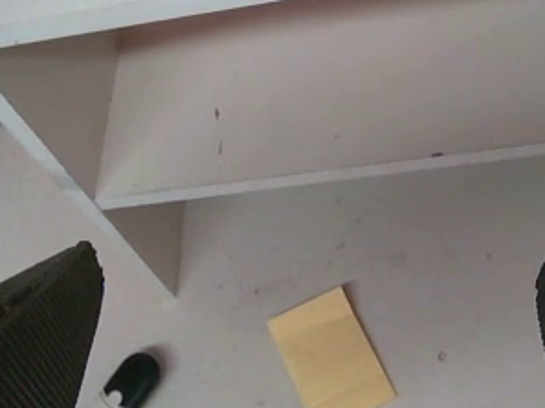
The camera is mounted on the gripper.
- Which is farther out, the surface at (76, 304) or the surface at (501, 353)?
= surface at (501, 353)
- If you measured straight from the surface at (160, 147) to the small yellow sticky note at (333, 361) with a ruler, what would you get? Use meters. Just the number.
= 0.162
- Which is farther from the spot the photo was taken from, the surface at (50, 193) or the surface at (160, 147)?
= surface at (50, 193)
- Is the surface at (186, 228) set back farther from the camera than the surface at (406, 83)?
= yes
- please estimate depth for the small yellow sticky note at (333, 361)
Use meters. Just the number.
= 0.437
